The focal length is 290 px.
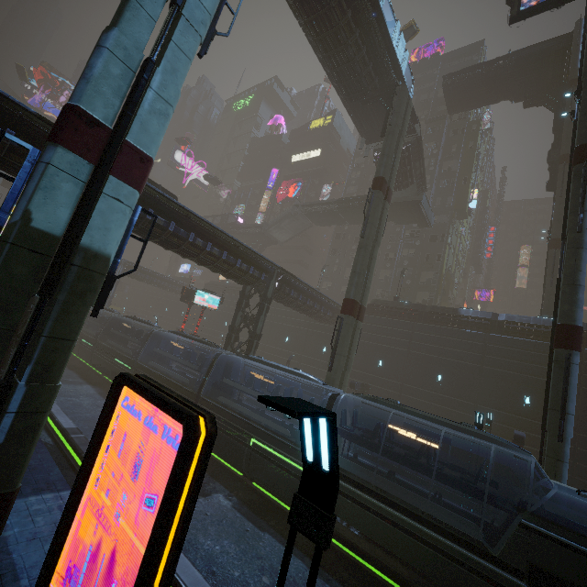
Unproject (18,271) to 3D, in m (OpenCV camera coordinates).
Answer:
(-6.12, -0.50, 6.54)

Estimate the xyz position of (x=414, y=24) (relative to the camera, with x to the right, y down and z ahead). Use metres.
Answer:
(14.18, -31.64, 34.50)

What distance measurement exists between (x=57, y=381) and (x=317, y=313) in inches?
947

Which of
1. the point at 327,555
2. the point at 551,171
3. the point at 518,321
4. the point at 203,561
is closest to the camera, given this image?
the point at 203,561

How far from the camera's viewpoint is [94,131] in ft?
24.1

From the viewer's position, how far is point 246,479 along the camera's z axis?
1521 centimetres

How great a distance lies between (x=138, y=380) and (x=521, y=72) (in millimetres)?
45942

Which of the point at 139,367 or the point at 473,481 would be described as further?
the point at 139,367

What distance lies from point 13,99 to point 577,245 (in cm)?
2370

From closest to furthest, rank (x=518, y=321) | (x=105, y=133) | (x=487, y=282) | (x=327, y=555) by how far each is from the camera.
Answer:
(x=105, y=133) → (x=327, y=555) → (x=518, y=321) → (x=487, y=282)

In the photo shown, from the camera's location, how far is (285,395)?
14.7 meters

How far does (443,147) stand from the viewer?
4547cm

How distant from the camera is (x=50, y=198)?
22.5 feet

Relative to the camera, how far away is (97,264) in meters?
7.71

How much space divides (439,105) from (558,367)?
52.5 metres

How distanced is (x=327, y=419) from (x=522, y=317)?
29.5 meters

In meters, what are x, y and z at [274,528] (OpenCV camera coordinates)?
(-0.77, 9.69, 12.09)

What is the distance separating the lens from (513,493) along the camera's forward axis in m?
20.6

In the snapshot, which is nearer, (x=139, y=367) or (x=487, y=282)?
(x=139, y=367)

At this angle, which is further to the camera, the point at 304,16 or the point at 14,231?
the point at 304,16

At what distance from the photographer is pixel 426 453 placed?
37.5 feet

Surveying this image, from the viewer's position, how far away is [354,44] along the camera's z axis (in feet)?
70.2

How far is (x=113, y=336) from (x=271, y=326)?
18204mm
